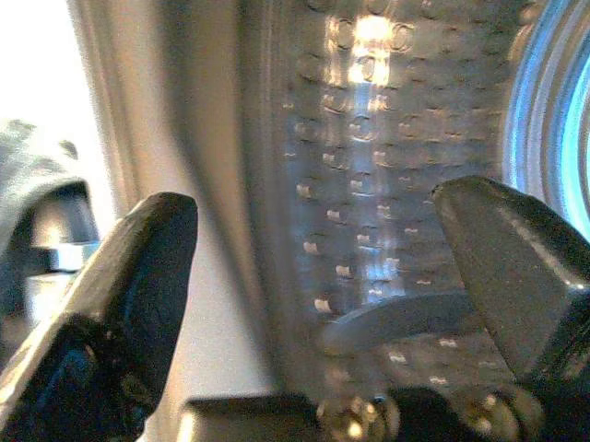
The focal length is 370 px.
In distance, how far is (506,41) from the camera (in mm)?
397

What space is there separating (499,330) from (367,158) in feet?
1.04

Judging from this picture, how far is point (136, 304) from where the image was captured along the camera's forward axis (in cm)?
6.2

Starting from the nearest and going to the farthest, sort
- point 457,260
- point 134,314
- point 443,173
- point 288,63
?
point 134,314, point 457,260, point 288,63, point 443,173

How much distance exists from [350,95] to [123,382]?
0.35 m

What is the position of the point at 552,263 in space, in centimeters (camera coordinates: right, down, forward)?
(4.3, 0.8, 6.3)

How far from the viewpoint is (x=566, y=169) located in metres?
0.46

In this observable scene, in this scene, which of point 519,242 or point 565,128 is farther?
point 565,128

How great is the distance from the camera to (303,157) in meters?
0.35

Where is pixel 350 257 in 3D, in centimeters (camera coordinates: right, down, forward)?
(5.5, 4.0, 37.0)

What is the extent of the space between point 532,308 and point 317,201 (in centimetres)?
29.5

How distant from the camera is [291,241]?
0.34 metres

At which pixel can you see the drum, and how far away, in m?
[368,138], 0.380 m

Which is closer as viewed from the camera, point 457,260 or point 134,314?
point 134,314

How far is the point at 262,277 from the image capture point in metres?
0.30

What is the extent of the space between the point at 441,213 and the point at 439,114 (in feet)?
1.15

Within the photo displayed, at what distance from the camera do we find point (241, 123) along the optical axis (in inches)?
11.92

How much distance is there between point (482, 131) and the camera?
0.43m
